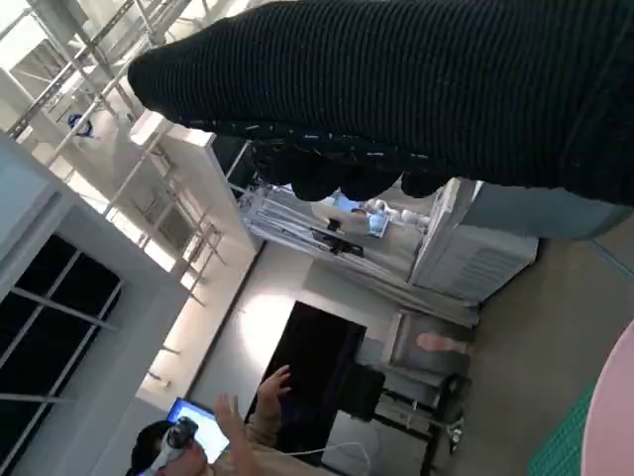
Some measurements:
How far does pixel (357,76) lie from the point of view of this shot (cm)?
I'd say 7.2 centimeters.
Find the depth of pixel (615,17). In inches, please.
About 2.2 inches from the camera.
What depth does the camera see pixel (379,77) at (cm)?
The depth is 7.1 centimeters.
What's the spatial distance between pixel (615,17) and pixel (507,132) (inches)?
approx 0.8 inches
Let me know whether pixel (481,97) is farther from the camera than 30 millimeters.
yep
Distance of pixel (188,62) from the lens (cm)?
Depth: 8.4 centimeters.
